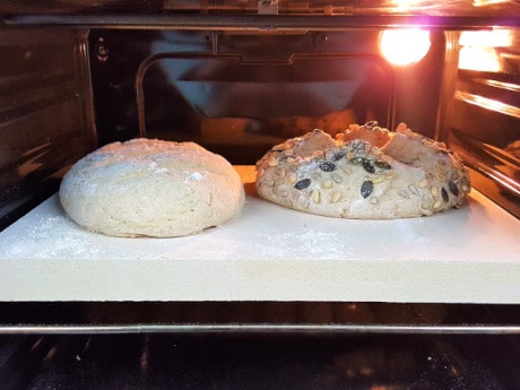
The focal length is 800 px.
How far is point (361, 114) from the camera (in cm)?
100.3
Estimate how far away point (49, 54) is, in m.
0.89
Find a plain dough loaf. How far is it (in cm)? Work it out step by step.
Location: (152, 190)
Opposite edges: (59, 192), (242, 188)
Size in pixels = sqrt((242 - 59)^2 + (192 - 188)^2) = 183 px
Physical size: about 17.7 cm
Distance = focal length * physical size / size in pixels = 800 * 17.7 / 183 = 77.4 cm
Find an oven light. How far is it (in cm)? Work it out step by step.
Location: (404, 45)
Opposite edges: (380, 48), (430, 43)
Size in pixels = sqrt((430 - 380)^2 + (48 - 43)^2) = 50 px
Physical size: about 6.0 cm
Distance = focal length * physical size / size in pixels = 800 * 6.0 / 50 = 96.0 cm
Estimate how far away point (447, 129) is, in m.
1.00
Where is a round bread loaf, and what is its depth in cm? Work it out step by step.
Location: (364, 174)
Opposite edges: (258, 172), (468, 176)
Size in pixels = sqrt((468 - 258)^2 + (176 - 172)^2) = 210 px
Physical size: about 21.7 cm
Distance = focal length * physical size / size in pixels = 800 * 21.7 / 210 = 82.7 cm
